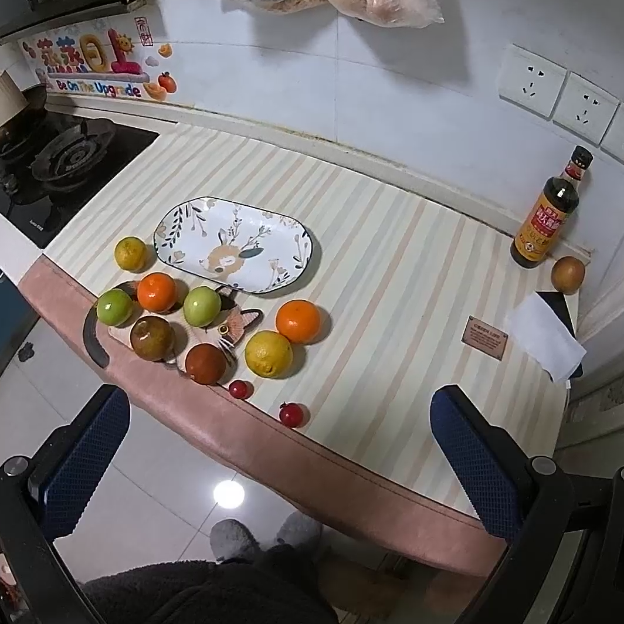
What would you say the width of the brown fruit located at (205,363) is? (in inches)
Around 2.2 in across.
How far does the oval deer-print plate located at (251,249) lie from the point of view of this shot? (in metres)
0.602 m.
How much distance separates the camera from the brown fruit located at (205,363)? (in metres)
Looks like 0.462 m.
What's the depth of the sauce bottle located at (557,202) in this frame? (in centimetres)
Looks like 41.5 cm.
